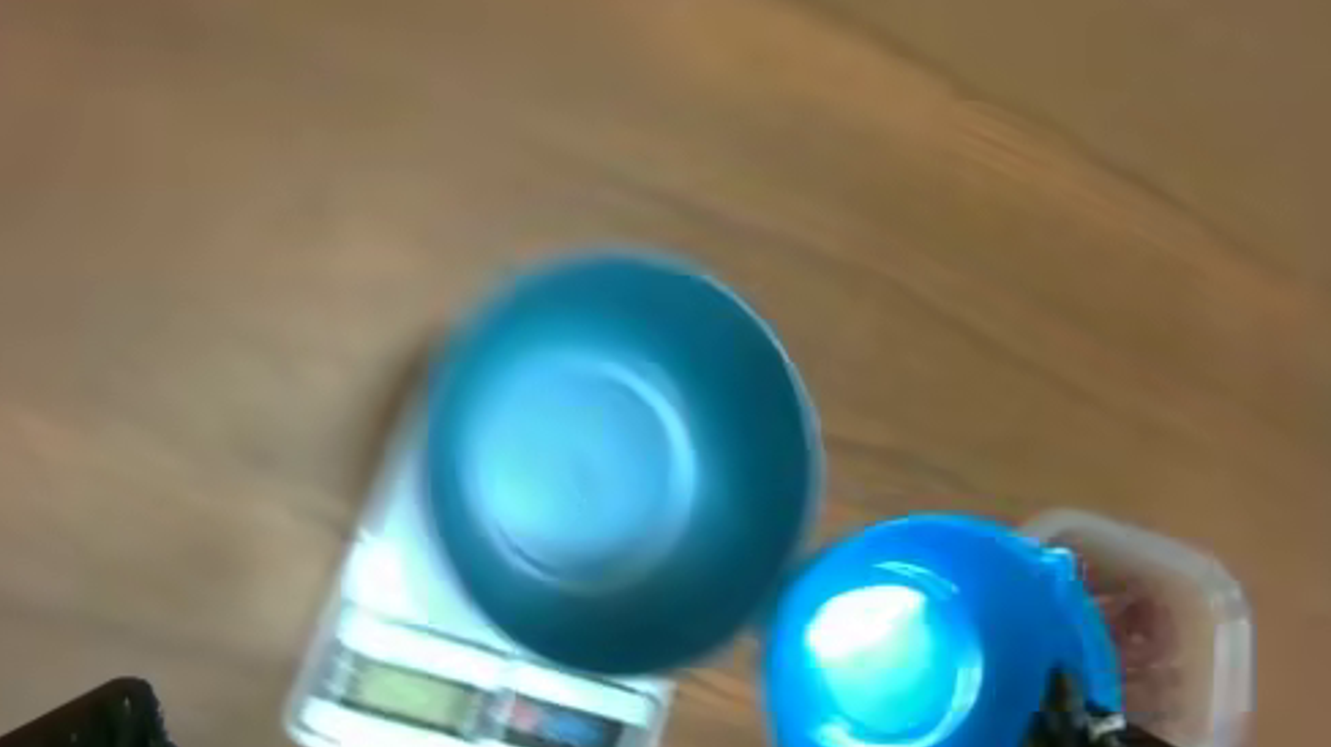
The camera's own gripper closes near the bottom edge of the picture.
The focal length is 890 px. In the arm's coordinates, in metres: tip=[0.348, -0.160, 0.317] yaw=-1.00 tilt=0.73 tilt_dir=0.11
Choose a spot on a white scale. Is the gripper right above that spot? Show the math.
White scale: pixel (424, 702)
Spot straight below the gripper: (326, 616)
Error right in the image ≈ 0.042 m
Error up in the image ≈ -0.036 m
Image right, in the arm's axes = (cos(yaw), sin(yaw)) = (cos(-1.00), sin(-1.00)) = (0.540, -0.841)
Image up, in the arm's axes = (-sin(yaw), cos(yaw)) = (0.841, 0.540)
Move = error right * image right + error up * image up = 0.042 * (0.540, -0.841) + (-0.036) * (0.841, 0.540) = (-0.008, -0.055) m
New position = tip + move = (0.348, -0.160) + (-0.008, -0.055) = (0.340, -0.215) m
Length of the move = sqrt((-0.008)^2 + (-0.055)^2) = 0.056 m
Lined up (within 0.02 m)? 0.056 >= 0.02, so no
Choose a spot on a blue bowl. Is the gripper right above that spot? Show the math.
Blue bowl: pixel (623, 448)
Spot straight below the gripper: (326, 616)
Error right in the image ≈ 0.123 m
Error up in the image ≈ 0.078 m
Image right, in the arm's axes = (cos(yaw), sin(yaw)) = (cos(-1.00), sin(-1.00)) = (0.540, -0.841)
Image up, in the arm's axes = (-sin(yaw), cos(yaw)) = (0.841, 0.540)
Move = error right * image right + error up * image up = 0.123 * (0.540, -0.841) + 0.078 * (0.841, 0.540) = (0.132, -0.061) m
New position = tip + move = (0.348, -0.160) + (0.132, -0.061) = (0.480, -0.221) m
Length of the move = sqrt(0.132^2 + (-0.061)^2) = 0.145 m
Lined up (within 0.02 m)? 0.145 >= 0.02, so no
